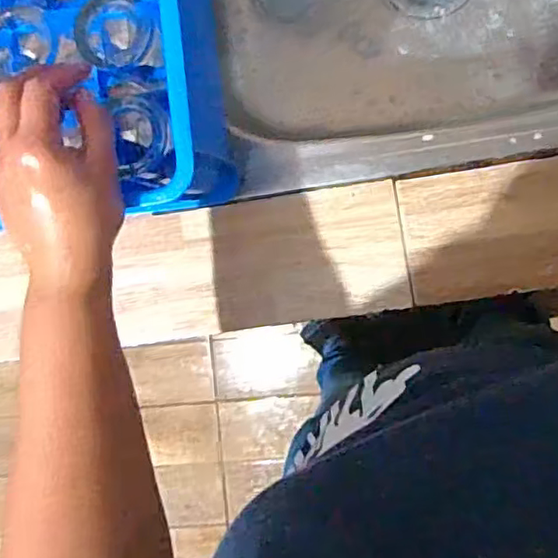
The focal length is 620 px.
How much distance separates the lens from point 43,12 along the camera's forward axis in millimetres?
479

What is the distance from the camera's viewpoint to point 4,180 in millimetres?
382

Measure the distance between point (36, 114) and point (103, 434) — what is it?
0.197 meters

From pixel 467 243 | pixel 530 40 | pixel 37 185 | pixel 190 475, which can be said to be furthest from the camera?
pixel 190 475

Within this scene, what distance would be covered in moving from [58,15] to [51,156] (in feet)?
0.615

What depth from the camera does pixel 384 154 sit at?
1.718 ft

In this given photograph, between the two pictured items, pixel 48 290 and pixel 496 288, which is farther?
pixel 496 288

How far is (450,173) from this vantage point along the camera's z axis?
0.510 m

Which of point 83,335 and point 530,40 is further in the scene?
point 530,40

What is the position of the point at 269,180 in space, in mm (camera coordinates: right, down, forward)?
(-7, -91, 541)

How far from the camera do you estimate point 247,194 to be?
0.544 metres

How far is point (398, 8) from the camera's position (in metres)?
0.663

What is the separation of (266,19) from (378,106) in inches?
6.49

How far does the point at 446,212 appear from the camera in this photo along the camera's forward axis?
0.516 metres

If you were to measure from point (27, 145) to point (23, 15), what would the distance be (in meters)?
0.167

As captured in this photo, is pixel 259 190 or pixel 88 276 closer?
pixel 88 276

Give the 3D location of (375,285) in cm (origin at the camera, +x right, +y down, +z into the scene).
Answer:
(8.4, 0.1, 53.5)

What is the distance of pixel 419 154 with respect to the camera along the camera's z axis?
1.692ft

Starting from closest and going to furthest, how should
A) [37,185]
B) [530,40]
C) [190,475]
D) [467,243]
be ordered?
1. [37,185]
2. [467,243]
3. [530,40]
4. [190,475]

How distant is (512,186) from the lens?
1.640 ft

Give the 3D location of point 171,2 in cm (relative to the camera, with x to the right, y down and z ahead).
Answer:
(-7.2, -18.7, 39.4)

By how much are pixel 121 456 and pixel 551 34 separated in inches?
22.76

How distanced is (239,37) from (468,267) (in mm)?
360
